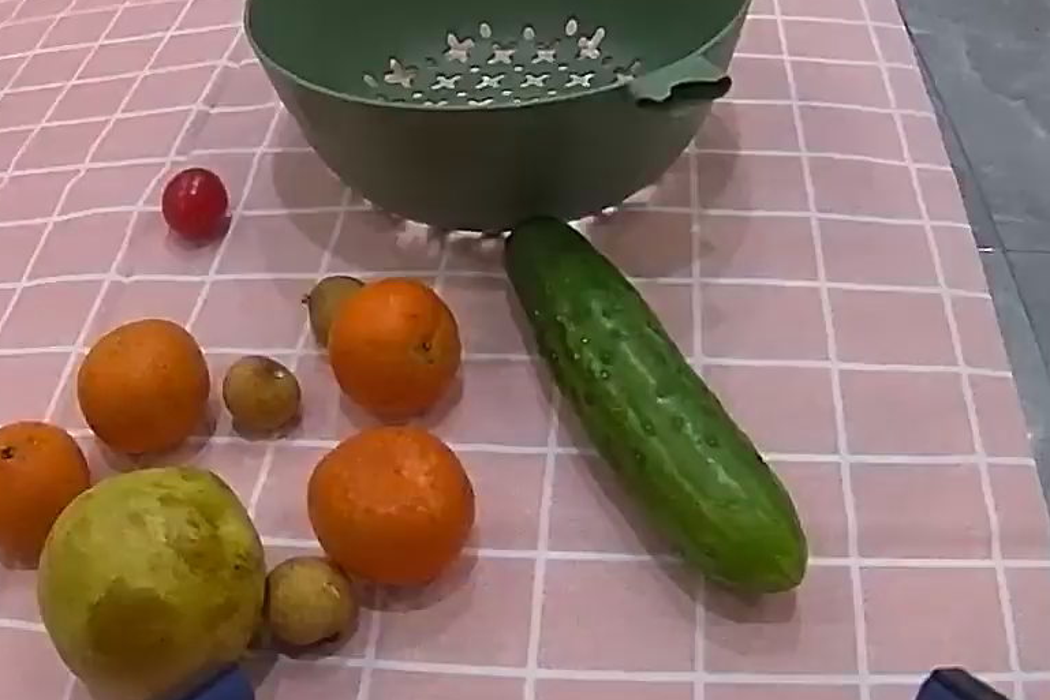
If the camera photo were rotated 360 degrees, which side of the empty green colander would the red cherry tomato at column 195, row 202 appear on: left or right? left
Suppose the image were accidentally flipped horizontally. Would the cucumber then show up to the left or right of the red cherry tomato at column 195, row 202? left
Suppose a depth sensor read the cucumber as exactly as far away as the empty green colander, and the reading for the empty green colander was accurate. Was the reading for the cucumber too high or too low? too high
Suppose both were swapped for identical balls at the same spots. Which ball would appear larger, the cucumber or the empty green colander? the cucumber
